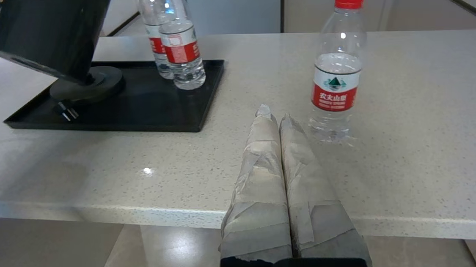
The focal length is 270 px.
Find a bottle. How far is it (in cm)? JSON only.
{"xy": [342, 36], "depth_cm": 31.7}
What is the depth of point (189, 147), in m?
0.42
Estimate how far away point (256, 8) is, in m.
1.68
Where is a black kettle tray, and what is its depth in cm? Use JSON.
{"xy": [152, 107], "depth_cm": 50.3}
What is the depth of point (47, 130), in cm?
47.4
